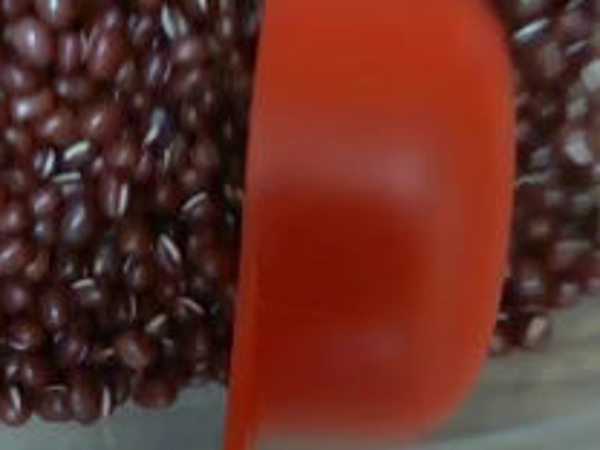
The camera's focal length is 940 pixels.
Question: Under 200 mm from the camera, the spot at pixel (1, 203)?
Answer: Yes.

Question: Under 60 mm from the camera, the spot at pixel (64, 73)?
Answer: No.

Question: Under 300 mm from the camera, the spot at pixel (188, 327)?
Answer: Yes.

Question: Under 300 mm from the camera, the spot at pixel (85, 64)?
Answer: Yes.

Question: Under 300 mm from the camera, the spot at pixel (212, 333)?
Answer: Yes.

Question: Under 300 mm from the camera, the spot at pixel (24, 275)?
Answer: Yes.

